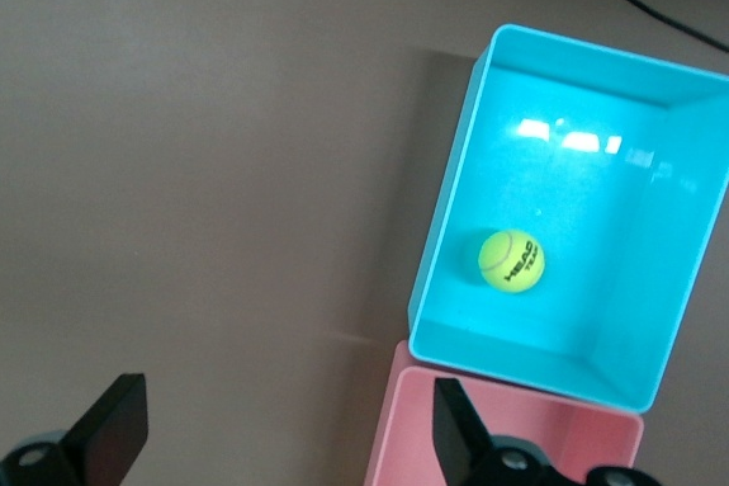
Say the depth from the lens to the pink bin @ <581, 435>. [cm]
55.3 centimetres.
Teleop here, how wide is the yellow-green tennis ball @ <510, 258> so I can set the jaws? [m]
0.065 metres.
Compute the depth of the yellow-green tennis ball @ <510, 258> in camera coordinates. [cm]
49.1 centimetres.
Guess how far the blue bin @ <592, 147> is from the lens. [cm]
54.2 centimetres.
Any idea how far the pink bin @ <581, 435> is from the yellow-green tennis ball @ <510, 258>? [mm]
242 millimetres.
